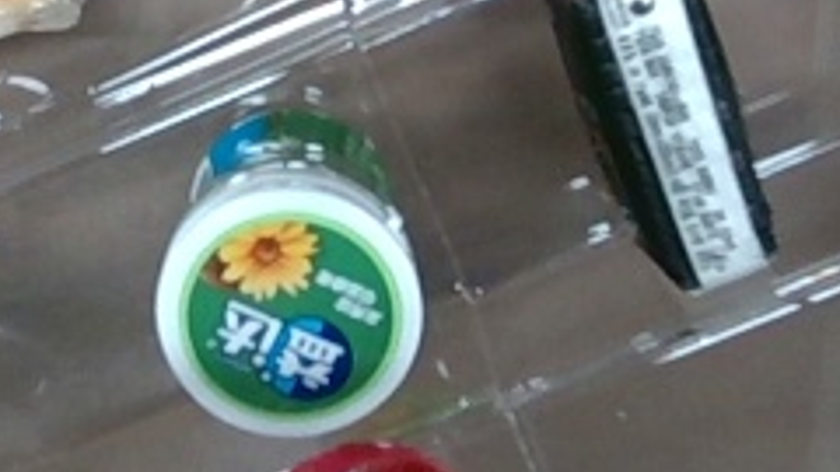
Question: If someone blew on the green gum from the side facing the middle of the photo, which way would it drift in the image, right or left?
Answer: Left.

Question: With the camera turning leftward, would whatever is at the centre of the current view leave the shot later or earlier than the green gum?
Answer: Earlier.

